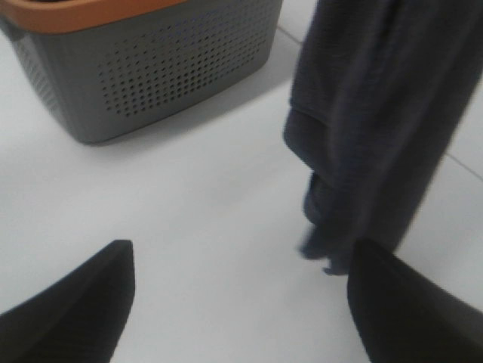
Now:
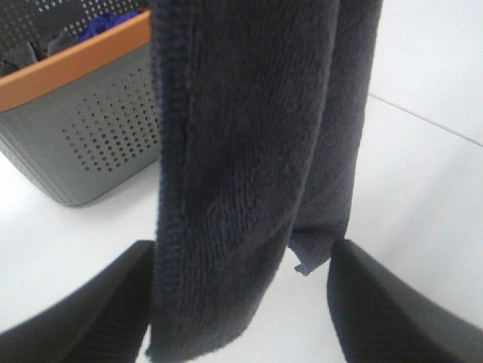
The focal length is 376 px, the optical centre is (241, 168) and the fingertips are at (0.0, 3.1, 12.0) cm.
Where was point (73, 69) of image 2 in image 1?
[132, 7]
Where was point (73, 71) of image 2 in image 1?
[131, 8]
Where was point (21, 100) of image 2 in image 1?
[72, 27]
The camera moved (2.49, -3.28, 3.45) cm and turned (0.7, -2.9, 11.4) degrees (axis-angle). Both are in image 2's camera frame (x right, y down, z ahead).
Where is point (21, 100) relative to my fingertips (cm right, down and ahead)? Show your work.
Match in image 1: (72, 27)
Lens distortion: small
With the camera's turn undone = (72, 27) rotated by (-0.7, 2.9, -11.4) degrees = (72, 69)
Disparity in x = 72 - 21 = 51 px
Pixels from centre = 72 - 241 = -169 px
Depth = (focal length * move right - pixels from centre * move ahead) / disparity = (376 * 2.49 - (-169) * 3.45) / 51 = (936.24 - (-583.05)) / 51 = 1519.29 / 51 = 29.8 cm
Right of the camera ~ -17.2 cm
Down from the camera ~ -5.3 cm
From the fingertips = (right, down, depth) - fingertips = (-17.2, -5.3, 29.8) - (0.0, 3.1, 12.0) = (-17.2, -8.4, 17.8) cm
Between the fingers? no
